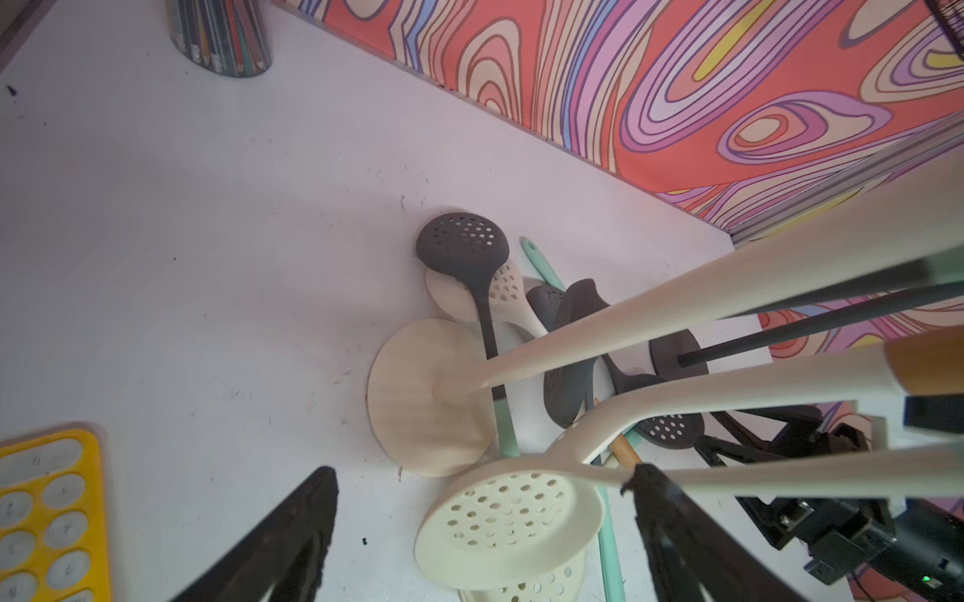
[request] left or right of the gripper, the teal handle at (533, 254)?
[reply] Easy: right.
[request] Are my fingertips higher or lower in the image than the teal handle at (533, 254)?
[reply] The fingertips are lower in the image.
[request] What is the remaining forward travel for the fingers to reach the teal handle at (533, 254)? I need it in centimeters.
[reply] I'd say 36.8 cm.
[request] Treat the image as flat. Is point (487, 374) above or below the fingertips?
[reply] Point (487, 374) appears above the fingertips in the image.
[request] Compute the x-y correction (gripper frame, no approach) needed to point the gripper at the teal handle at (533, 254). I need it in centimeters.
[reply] Move the gripper 6.8 cm right and 7.0 cm down.
